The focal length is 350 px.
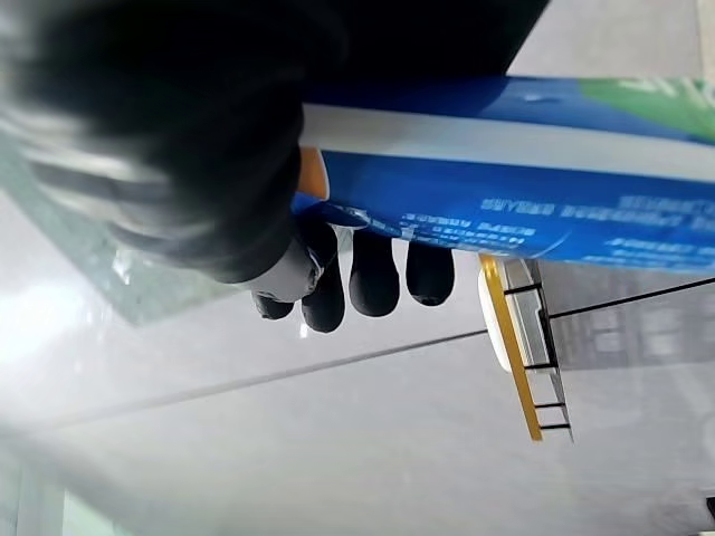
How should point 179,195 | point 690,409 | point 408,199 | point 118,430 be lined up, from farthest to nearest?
point 118,430
point 690,409
point 408,199
point 179,195

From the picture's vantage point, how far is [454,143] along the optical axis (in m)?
0.075

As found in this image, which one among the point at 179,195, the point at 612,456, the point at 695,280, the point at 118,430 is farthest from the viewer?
the point at 118,430

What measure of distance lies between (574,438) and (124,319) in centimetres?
81.1

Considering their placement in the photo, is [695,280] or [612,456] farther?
[612,456]

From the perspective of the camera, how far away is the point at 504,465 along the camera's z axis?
2.170 feet

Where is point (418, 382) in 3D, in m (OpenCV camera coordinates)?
(0.132, 0.165, 0.585)

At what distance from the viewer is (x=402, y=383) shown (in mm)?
591

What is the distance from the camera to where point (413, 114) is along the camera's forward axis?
0.244 feet

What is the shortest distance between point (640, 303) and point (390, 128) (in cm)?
52.5

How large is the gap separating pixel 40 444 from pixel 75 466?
0.114m

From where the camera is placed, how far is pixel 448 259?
11.6 centimetres

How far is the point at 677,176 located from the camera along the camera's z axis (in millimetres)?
68

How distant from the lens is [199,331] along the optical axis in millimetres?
611

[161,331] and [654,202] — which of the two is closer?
[654,202]

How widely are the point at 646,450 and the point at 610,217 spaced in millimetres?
709

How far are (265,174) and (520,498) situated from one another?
0.870m

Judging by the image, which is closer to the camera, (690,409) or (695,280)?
(695,280)

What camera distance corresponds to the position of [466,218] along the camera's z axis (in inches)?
3.34

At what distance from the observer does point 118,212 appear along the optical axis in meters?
0.068

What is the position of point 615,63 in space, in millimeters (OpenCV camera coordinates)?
(264, -210, 334)

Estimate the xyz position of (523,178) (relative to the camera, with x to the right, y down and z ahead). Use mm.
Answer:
(39, -22, 75)

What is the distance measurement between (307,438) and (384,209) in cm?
71.6
